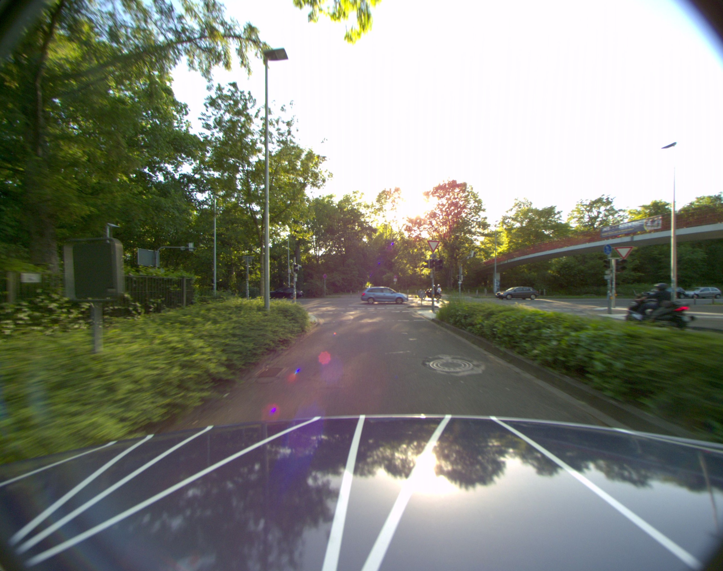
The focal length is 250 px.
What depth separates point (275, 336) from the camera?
5.91 meters

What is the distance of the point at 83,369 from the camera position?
283 cm

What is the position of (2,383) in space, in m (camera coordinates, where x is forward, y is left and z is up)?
(2.41, 3.42, -0.91)

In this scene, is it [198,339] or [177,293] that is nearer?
[198,339]

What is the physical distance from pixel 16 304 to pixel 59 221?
3.67 m

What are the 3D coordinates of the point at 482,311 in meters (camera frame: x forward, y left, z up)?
(7.75, -3.66, -0.71)

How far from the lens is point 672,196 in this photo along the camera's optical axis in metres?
15.3

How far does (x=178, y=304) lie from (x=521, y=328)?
11871 mm

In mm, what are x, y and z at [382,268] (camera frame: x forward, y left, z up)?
(58542, -4460, 4672)

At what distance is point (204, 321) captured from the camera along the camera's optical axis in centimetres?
571

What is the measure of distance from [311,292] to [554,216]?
45.9 meters

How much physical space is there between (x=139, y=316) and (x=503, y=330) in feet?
36.4

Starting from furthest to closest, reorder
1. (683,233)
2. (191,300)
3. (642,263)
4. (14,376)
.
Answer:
1. (642,263)
2. (683,233)
3. (191,300)
4. (14,376)

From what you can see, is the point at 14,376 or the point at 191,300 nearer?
the point at 14,376

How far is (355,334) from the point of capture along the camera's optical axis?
915 cm

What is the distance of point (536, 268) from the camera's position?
54.1m

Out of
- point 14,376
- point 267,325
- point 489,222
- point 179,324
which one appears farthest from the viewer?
point 489,222

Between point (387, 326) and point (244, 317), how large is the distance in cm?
606

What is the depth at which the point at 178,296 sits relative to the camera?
33.4ft

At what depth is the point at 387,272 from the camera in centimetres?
5420

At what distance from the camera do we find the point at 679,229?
18166mm

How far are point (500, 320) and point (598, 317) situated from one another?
1260 centimetres

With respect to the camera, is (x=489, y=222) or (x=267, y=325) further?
(x=489, y=222)
